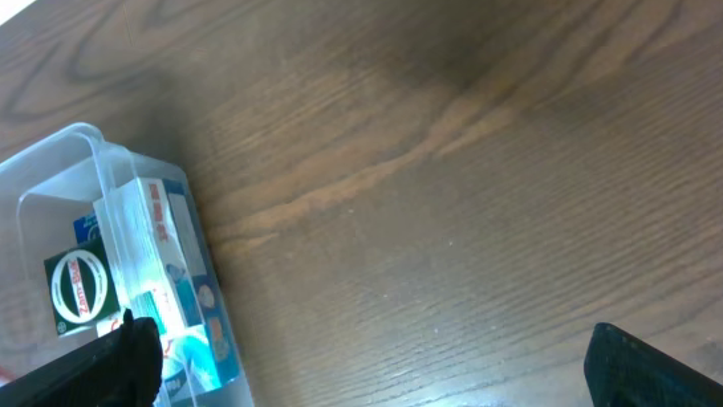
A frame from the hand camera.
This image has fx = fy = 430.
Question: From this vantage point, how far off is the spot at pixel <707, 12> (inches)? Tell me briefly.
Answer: It's roughly 10.6 in from the lens.

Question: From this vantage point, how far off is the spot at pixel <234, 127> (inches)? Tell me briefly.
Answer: It's roughly 14.6 in from the lens.

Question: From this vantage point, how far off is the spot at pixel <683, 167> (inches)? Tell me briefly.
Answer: It's roughly 10.5 in from the lens.

